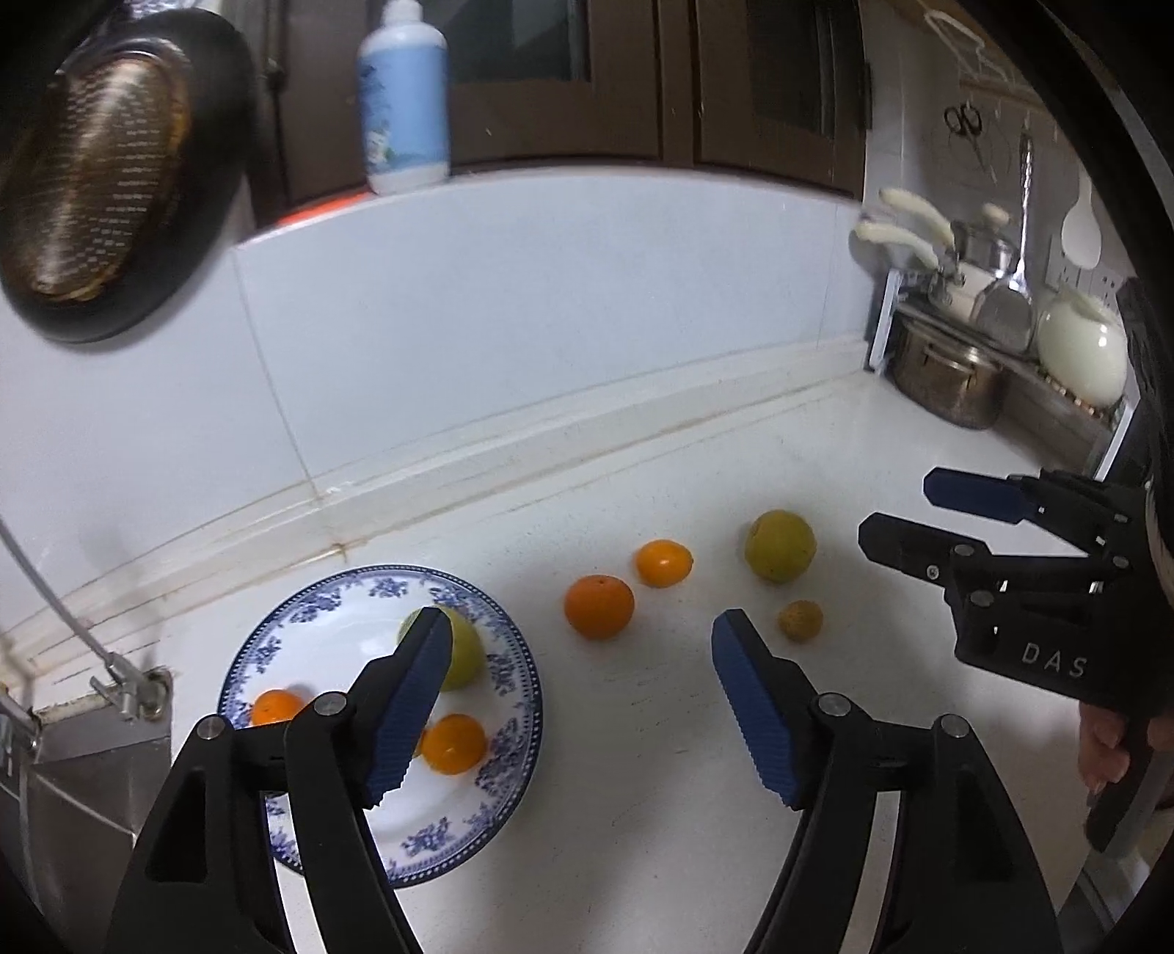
After swapping the small orange near (596,604) with the yellow-green fruit near (780,544), is the small orange near (596,604) on the right or left side of the yellow-green fruit near (780,544), as seen by the camera?
=> right
Using only one horizontal arrow key, which one, left or right, walks a crosshair from the small orange near (596,604) onto the yellow-green fruit near (780,544)?
=> right
If something struck the blue-patterned plate near (312,647) on its left as seen in the photo, would the blue-patterned plate near (312,647) move toward the middle or the edge of the frame?
=> the middle
